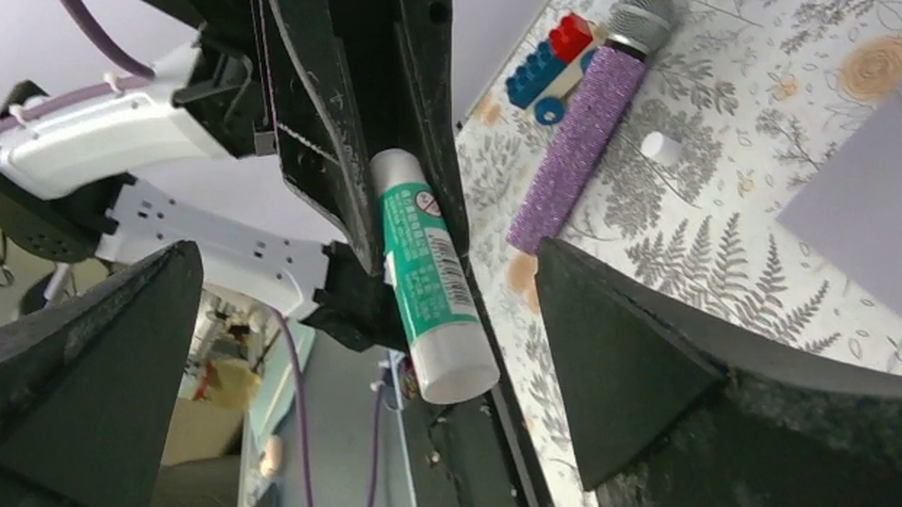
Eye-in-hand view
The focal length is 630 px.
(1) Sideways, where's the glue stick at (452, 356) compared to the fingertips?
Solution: right by 2.0 cm
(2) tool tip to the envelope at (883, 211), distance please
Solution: 31.4 cm
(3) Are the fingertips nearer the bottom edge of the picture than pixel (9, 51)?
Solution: yes
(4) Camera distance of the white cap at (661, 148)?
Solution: 44.7 cm
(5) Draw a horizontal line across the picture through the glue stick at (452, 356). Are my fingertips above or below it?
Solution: above
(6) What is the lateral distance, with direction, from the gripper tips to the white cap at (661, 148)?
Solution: right by 20.9 cm
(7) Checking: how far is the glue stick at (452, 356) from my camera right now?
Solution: 14.7 cm
